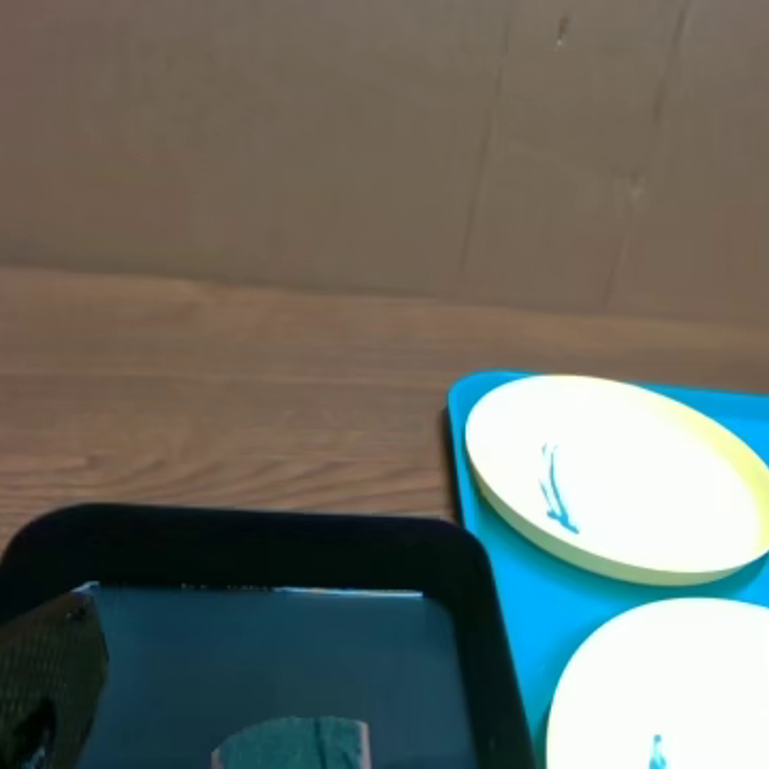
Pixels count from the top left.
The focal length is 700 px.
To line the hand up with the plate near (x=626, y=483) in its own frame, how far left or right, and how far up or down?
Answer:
Right: 11.1cm and down: 16.5cm
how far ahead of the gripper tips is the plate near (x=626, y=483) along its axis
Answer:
~28.0cm
